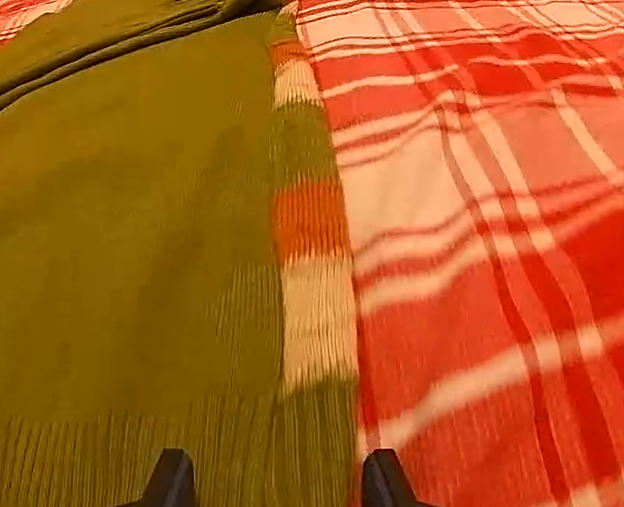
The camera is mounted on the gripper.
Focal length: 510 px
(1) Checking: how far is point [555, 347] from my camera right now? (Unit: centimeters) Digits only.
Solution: 12.2
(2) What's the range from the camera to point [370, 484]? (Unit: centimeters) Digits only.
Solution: 9.9
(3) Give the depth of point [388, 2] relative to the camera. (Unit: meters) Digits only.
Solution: 0.323
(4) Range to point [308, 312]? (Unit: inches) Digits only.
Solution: 5.7
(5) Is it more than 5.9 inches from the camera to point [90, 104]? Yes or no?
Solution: Yes
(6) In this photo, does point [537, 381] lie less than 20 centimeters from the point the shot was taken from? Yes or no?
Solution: Yes
